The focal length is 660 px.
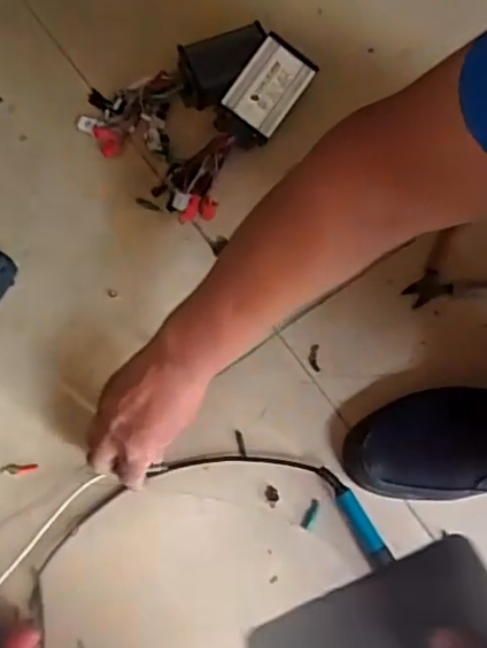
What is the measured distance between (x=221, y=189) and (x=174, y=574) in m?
0.399

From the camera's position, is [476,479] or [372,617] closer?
[372,617]

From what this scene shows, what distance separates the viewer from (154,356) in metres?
0.586

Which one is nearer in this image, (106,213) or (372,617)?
(372,617)

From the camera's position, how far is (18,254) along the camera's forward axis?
714 millimetres

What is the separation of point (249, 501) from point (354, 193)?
14.61 inches

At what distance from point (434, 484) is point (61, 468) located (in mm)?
356

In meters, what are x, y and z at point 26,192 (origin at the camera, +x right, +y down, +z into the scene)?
(-0.254, -0.157, 0.739)

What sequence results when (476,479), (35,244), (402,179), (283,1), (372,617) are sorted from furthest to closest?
1. (283,1)
2. (35,244)
3. (476,479)
4. (372,617)
5. (402,179)

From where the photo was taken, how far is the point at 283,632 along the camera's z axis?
0.463 meters

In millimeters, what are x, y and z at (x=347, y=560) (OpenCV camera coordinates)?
(95, 219, 654)

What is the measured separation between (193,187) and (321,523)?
373 mm

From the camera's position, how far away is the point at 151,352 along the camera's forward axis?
59.0 centimetres

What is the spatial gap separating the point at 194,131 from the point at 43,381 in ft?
1.108

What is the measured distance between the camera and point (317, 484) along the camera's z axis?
67.1 cm

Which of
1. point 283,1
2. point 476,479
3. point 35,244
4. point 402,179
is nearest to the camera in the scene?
point 402,179

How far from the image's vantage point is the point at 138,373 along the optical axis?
0.595 m

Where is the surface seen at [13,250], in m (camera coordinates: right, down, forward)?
(-0.259, -0.085, 0.714)

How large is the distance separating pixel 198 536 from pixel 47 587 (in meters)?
0.148

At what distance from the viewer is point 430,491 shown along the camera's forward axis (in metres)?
0.632

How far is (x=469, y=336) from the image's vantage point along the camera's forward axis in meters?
0.718

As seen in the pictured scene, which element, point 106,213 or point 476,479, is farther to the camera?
point 106,213

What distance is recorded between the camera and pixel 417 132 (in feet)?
1.209
